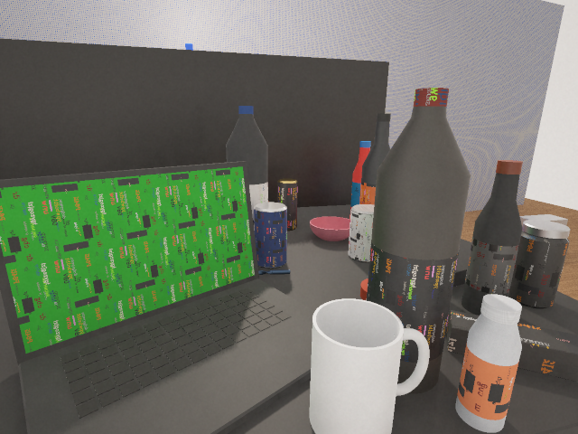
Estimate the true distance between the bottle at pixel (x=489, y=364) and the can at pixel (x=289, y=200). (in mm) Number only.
624
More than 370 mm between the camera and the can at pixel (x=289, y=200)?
yes
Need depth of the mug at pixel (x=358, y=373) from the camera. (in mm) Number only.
269
